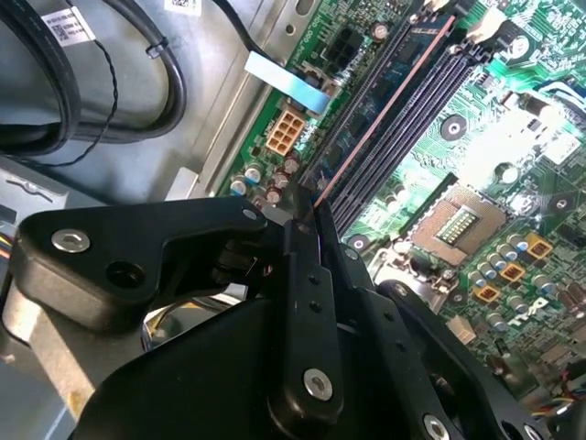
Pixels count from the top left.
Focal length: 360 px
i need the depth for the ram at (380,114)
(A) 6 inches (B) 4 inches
(A)
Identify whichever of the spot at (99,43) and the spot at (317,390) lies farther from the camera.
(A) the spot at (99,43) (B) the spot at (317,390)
(A)
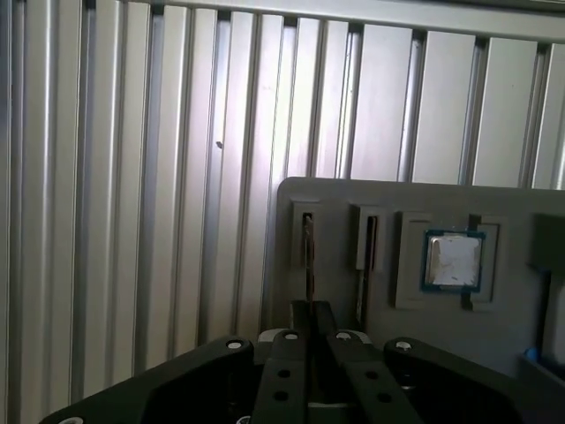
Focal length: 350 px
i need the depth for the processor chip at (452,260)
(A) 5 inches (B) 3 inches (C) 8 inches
(C)
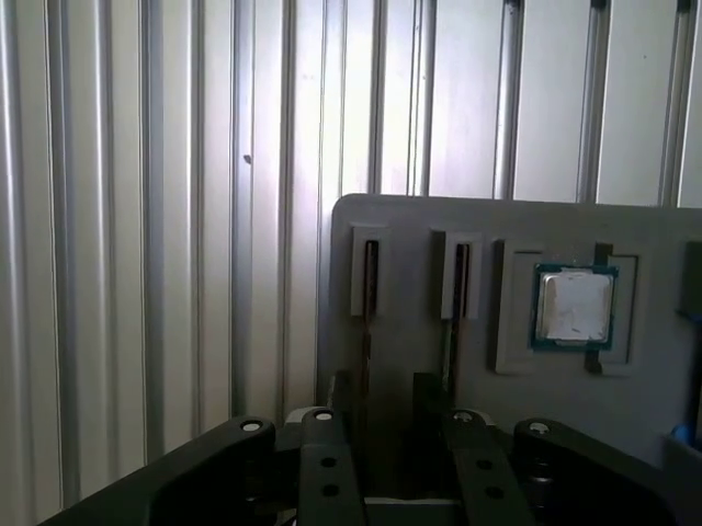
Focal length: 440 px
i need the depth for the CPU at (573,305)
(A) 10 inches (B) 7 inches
(B)
